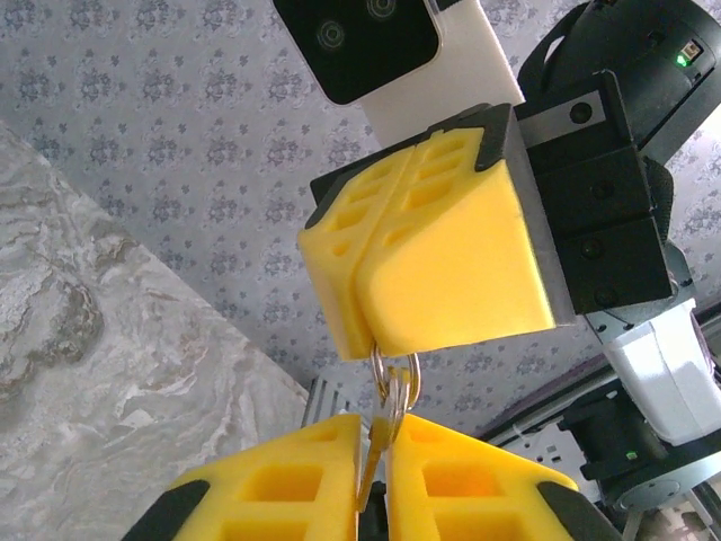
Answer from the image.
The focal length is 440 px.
Does the camera see the point at <509, 131> at a greater distance than the point at <621, 61>? True or false? Answer: false
What distance separates the point at <73, 452> from the camera in inches? Answer: About 15.4 inches.
Camera distance of the point at <344, 149> in inches? Answer: Roughly 24.2 inches from the viewpoint.
From where this photo was taken, how far away is the point at <206, 440> in inches? Answer: The depth is 20.1 inches.
What is the depth value of the point at <681, 168> in inches? Answer: Depth: 23.5 inches.
The point at <125, 167> — depth in inches? Answer: Looks like 25.2 inches.
